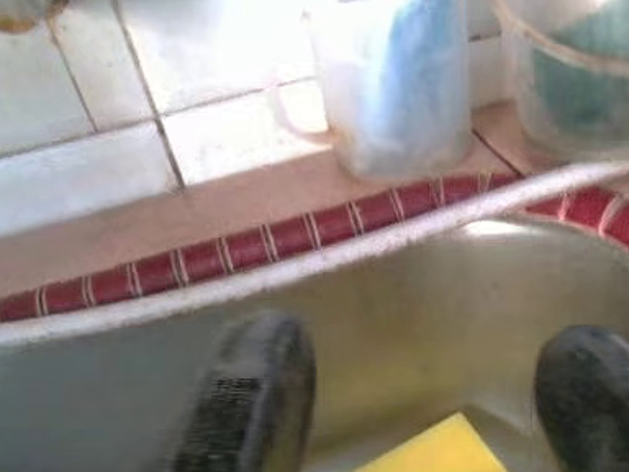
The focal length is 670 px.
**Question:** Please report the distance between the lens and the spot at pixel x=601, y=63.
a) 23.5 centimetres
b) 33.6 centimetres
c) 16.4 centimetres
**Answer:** a

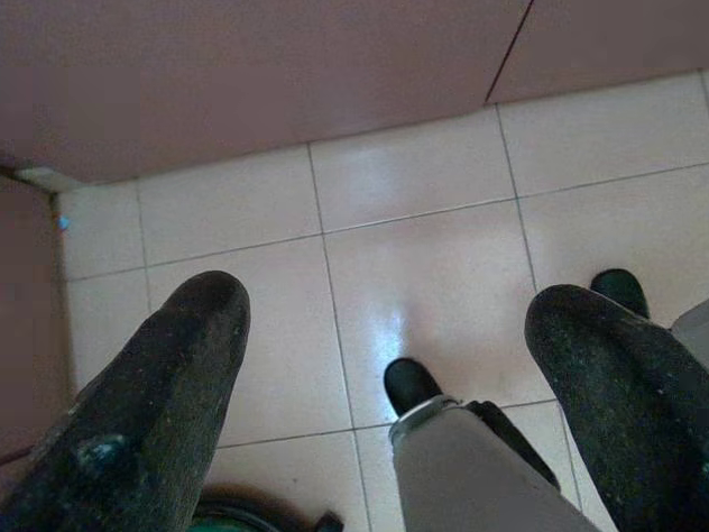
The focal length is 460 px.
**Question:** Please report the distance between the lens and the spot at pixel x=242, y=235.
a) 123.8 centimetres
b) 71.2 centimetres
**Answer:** b

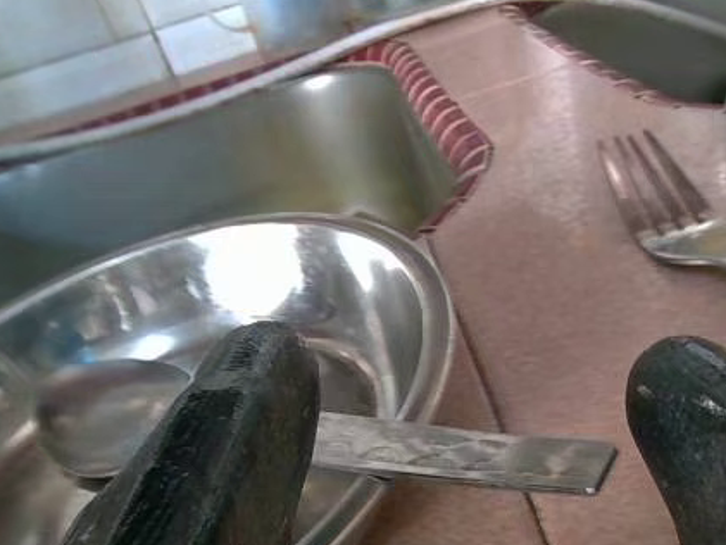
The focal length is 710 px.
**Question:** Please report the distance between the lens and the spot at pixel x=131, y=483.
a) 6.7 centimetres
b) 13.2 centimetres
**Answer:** a

